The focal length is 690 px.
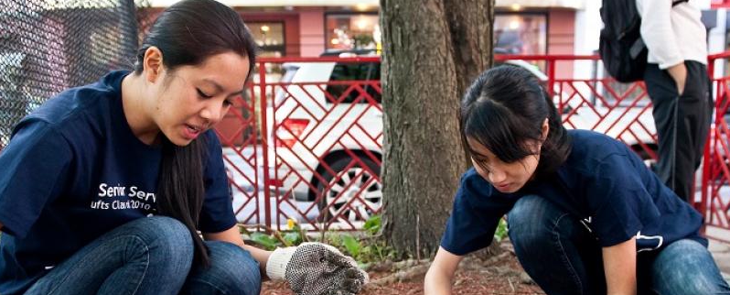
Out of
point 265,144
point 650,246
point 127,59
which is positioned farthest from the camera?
point 265,144

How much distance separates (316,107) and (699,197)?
4431 mm

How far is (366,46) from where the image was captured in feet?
44.1

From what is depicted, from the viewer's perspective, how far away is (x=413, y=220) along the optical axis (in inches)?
128

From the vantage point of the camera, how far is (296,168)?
505 centimetres

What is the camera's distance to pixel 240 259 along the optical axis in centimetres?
188

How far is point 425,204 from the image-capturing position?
3.23 m

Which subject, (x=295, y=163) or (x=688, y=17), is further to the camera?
(x=295, y=163)

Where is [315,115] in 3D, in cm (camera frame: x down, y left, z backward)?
(-22, 35, -478)

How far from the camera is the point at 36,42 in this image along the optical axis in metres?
2.54

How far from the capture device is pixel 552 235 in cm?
199

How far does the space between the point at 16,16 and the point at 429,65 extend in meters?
1.69

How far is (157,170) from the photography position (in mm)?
1776

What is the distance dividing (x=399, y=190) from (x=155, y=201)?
1.64 m

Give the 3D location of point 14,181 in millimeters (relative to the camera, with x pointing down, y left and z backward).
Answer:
(71, 728, -1425)

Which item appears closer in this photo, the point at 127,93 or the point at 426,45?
the point at 127,93

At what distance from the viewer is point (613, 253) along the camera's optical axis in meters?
1.81

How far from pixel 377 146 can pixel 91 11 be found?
2323mm

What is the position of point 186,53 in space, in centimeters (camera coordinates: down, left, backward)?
(-21, 40, -154)

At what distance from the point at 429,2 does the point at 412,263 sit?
120cm

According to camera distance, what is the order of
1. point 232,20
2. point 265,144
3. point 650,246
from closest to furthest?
point 232,20
point 650,246
point 265,144

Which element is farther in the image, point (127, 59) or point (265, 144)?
point (265, 144)

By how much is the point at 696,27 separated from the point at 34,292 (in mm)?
3261
